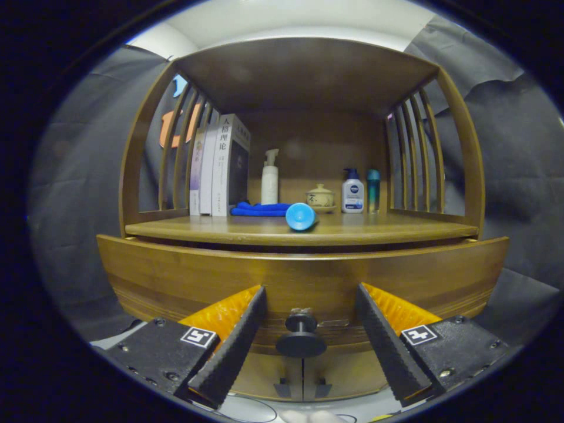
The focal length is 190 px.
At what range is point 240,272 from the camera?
14.6cm

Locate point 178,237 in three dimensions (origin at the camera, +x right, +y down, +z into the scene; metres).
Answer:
(-0.124, 0.034, 0.198)

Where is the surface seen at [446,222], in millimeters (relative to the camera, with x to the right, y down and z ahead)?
(275, 22, 230)

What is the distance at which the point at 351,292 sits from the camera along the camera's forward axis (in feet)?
0.446

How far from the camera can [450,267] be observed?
12.2cm

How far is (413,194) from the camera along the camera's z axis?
0.366 metres

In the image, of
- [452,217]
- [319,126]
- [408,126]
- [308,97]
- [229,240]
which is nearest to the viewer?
[229,240]

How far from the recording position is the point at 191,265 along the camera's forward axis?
15.1 cm

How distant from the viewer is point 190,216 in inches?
15.01

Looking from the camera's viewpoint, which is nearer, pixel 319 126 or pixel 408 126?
pixel 408 126

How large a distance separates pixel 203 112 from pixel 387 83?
1.549 ft

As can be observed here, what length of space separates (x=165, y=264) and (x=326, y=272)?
0.154m

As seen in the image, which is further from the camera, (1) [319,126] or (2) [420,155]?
(1) [319,126]

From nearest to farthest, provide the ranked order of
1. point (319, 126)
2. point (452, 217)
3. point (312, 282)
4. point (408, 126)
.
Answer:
point (312, 282) → point (452, 217) → point (408, 126) → point (319, 126)

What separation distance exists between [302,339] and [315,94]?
56.3 centimetres

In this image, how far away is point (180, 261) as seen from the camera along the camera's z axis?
0.502 feet

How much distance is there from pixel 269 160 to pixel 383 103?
1.267ft

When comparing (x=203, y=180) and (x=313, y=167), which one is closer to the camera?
(x=203, y=180)

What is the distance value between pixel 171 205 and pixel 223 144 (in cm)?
19.2

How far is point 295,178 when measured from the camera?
0.533 meters

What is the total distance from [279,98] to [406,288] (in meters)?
0.563

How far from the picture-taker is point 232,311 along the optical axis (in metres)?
0.105

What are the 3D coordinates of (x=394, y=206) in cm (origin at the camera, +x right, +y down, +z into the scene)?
(31.9, -1.8, 47.4)
